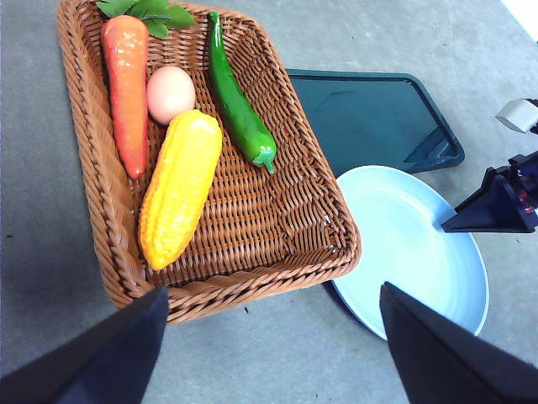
Of the green pepper and the corn, the shallower in depth is the corn.
In camera coordinates, the red-orange carrot seen at <123, 34> has a depth of 32.2 cm.
From the image, the width of the corn is estimated at 4.3 cm.
The Euclidean distance from the green pepper seen at <250, 135> to the corn seen at <176, 195> measures 10.7 cm.
Tip to tip, the corn measures about 13.1 cm.
